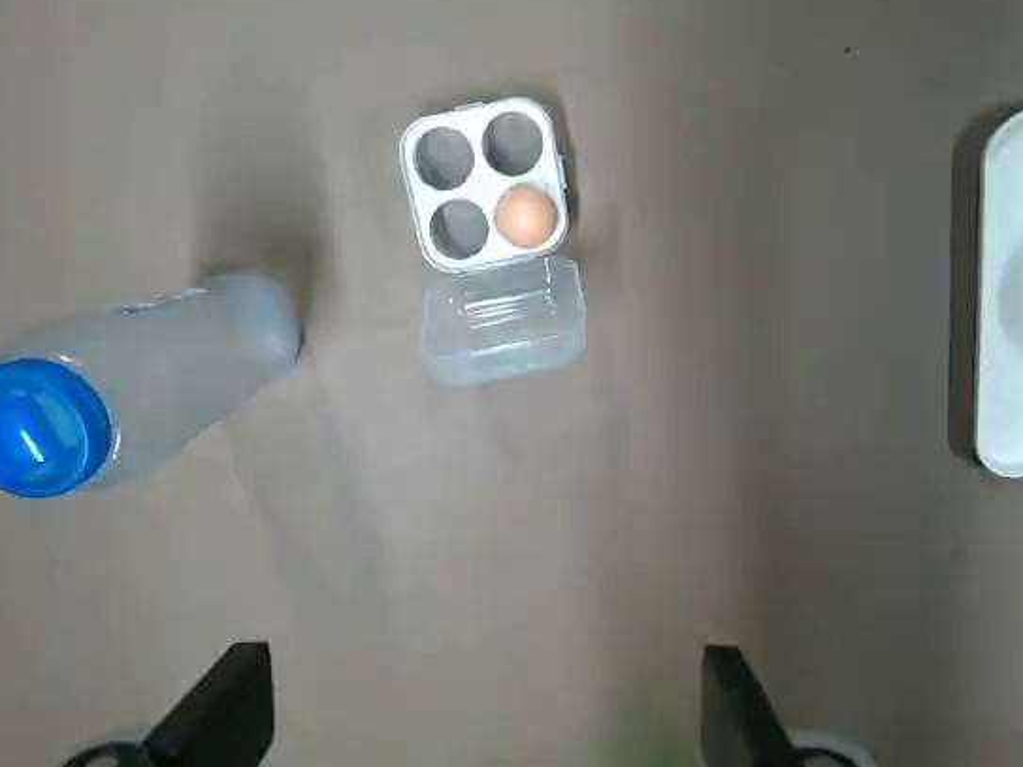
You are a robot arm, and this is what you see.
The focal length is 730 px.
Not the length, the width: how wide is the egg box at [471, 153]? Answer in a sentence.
For the egg box at [471, 153], the width is 10.5 cm.
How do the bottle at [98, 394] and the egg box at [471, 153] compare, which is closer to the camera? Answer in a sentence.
Between the bottle at [98, 394] and the egg box at [471, 153], the lens is nearest to the bottle.
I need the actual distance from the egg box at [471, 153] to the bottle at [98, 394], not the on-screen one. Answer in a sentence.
The segment joining the egg box at [471, 153] and the bottle at [98, 394] has a length of 28.1 cm.
